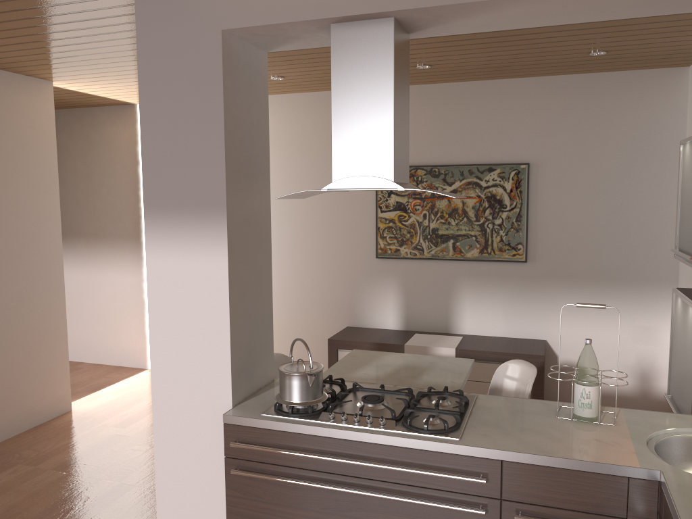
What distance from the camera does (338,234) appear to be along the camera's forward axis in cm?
539

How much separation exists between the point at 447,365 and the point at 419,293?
163cm

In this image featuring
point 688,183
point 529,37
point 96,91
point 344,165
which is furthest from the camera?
point 96,91

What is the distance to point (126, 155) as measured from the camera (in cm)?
605

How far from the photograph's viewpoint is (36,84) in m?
4.61

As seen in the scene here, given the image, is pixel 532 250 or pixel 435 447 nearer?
pixel 435 447

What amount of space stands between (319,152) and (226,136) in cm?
303

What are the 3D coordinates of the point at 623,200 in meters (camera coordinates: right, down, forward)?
(2.13, -0.45, 4.60)

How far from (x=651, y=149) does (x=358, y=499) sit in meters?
3.62

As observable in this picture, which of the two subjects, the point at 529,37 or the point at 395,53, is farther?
the point at 529,37

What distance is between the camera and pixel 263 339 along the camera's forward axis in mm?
2759

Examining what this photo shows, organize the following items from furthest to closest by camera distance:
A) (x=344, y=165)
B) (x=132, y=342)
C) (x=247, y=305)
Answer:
(x=132, y=342) > (x=247, y=305) > (x=344, y=165)

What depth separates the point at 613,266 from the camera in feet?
15.3

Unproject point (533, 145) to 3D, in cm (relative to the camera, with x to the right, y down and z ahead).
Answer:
(149, -91, 478)

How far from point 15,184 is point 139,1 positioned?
2633 millimetres

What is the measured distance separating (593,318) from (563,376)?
534mm

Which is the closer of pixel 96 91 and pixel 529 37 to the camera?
pixel 529 37

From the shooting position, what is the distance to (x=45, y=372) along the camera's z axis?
4780 millimetres

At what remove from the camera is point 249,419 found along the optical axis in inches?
93.9

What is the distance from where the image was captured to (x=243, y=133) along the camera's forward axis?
2.53 metres

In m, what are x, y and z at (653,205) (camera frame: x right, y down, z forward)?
(2.33, -0.41, 4.54)

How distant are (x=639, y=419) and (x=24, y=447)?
13.3 feet

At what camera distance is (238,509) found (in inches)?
96.4
